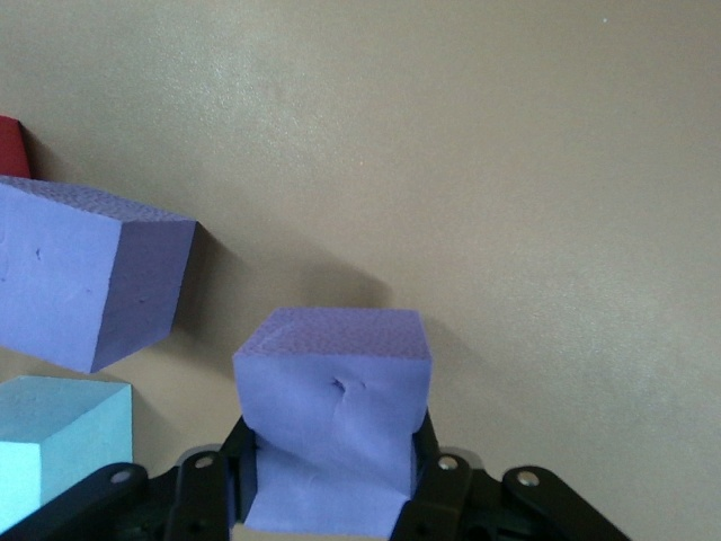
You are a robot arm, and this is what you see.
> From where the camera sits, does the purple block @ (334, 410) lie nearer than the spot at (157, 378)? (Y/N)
Y
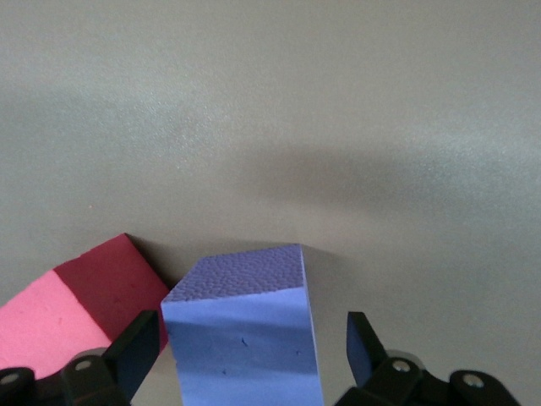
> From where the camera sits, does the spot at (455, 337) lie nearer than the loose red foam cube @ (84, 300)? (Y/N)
N
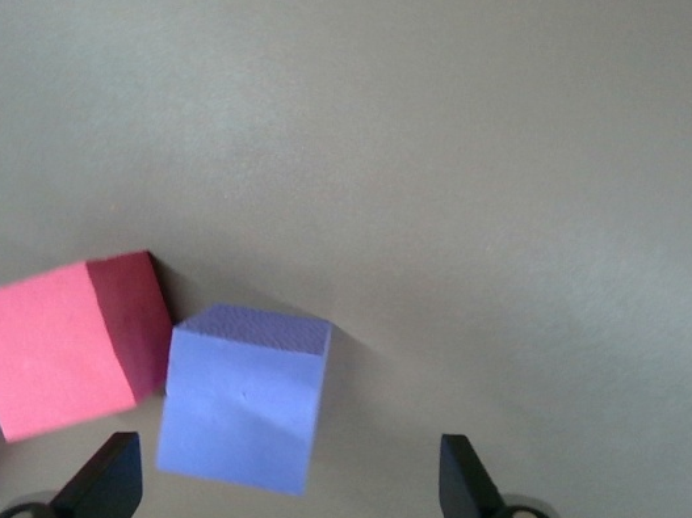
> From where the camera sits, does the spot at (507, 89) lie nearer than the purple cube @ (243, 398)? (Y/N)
N
